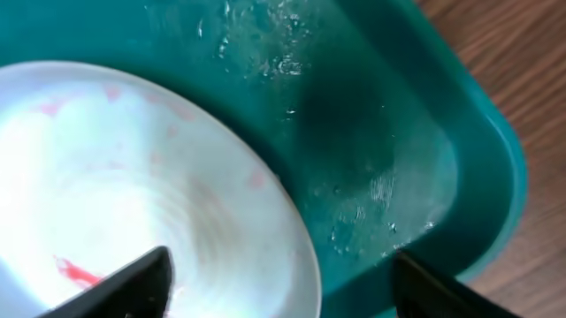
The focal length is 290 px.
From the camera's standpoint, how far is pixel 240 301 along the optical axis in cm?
15.0

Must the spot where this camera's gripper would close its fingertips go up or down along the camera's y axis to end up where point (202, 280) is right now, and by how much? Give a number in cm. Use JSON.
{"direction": "down", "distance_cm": 2.8}

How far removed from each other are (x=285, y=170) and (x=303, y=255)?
0.043 metres

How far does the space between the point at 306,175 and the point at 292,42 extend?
0.053 metres

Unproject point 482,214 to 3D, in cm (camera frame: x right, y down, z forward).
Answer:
(7.7, 2.1, 10.8)

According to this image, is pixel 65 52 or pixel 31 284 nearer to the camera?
pixel 65 52

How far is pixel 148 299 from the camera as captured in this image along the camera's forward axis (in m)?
0.080

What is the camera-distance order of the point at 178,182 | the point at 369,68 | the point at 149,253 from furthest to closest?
the point at 178,182 → the point at 369,68 → the point at 149,253

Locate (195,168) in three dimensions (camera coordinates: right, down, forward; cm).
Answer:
(-3.7, 0.5, 12.5)

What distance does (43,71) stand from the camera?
11.7 centimetres

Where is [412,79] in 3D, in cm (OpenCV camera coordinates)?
(4.7, -2.8, 10.1)

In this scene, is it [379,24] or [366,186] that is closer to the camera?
[379,24]

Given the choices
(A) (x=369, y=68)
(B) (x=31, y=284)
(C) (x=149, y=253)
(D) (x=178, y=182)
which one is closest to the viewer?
(C) (x=149, y=253)

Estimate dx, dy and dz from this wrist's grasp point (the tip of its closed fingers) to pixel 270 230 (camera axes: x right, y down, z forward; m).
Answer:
(-0.004, -0.002, 0.036)

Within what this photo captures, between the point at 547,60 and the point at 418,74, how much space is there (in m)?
0.044

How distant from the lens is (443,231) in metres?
0.120

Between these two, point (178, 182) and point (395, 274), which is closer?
point (395, 274)

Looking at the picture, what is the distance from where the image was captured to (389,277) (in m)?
0.128

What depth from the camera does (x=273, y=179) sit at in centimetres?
12.4

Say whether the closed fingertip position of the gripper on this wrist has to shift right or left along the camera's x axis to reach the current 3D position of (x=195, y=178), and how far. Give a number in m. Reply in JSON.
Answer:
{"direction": "left", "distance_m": 0.037}

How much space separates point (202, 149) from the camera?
121 mm

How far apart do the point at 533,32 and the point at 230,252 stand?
5.76 inches

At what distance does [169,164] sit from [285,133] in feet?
0.173

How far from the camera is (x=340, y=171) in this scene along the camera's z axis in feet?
0.394

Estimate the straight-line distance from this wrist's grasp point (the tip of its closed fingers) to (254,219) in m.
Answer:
0.038

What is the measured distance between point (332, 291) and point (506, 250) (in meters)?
0.079

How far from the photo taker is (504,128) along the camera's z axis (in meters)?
0.090
